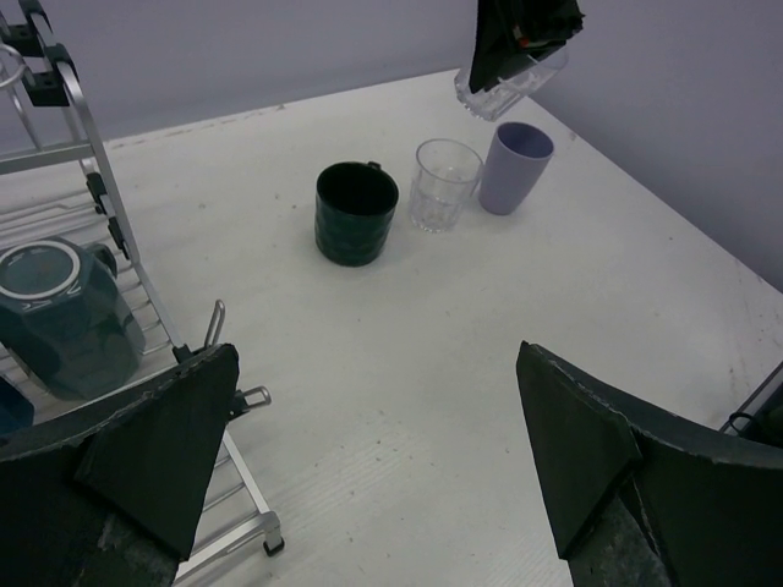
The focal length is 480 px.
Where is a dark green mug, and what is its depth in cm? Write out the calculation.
Location: (357, 195)
Edge pixels: (357, 163), (357, 265)
Apparent size = 265 - 163 = 102 px
Real size ≈ 11.5 cm
Depth = focal length * real size / apparent size = 480 * 11.5 / 102 = 54.1 cm
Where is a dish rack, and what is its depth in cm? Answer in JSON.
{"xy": [86, 214], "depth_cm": 52.3}
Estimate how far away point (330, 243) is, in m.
0.526
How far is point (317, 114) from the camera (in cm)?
72.1
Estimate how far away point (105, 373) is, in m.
0.352
